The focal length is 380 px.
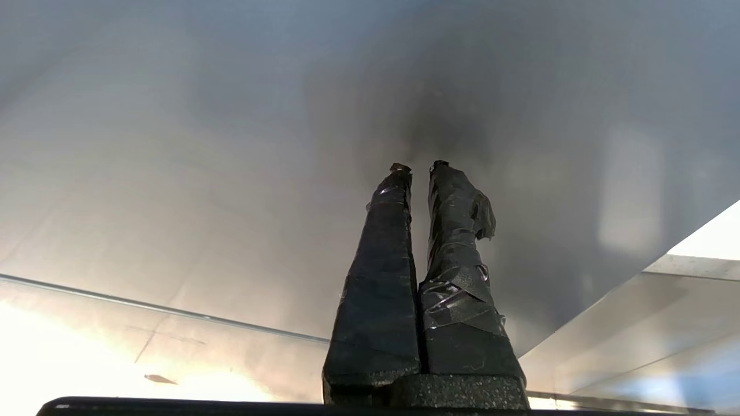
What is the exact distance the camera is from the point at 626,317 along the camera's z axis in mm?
485

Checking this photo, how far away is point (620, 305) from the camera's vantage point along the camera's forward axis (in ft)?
1.504

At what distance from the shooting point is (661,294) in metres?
0.427

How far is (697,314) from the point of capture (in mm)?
462

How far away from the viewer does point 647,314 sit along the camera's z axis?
1.547 feet
